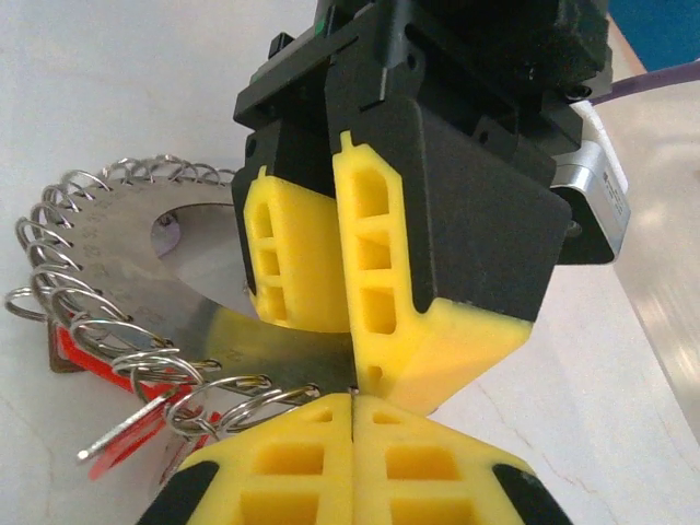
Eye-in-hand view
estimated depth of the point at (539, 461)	264 millimeters
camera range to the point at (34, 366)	133 millimeters
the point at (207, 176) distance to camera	198 millimeters
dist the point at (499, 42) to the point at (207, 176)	146 millimeters
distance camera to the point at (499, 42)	87 millimeters
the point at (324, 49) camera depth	93 millimeters
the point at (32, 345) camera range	135 millimeters
